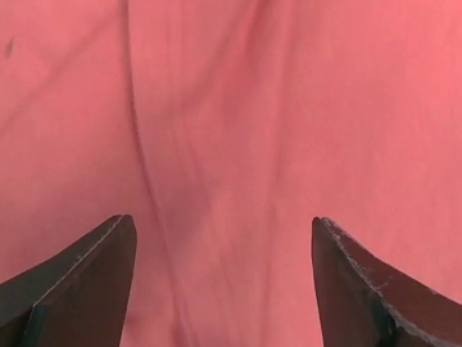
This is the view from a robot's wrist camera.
[INFO] the red cloth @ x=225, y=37 along-axis distance ahead of gripper: 9.4 cm.
